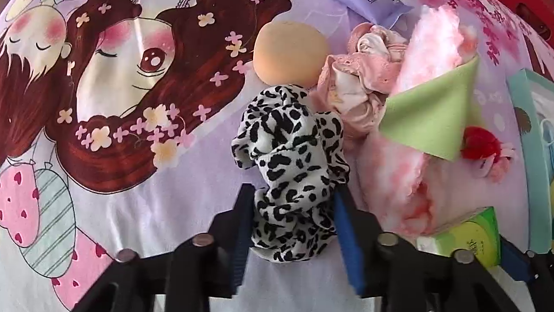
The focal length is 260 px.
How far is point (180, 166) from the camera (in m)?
0.133
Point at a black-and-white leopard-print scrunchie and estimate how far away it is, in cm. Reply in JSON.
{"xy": [293, 143], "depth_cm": 11.1}
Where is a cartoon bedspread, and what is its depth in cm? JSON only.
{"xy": [112, 82], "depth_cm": 14.1}
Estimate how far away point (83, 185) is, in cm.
11.7
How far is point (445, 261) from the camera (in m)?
0.068
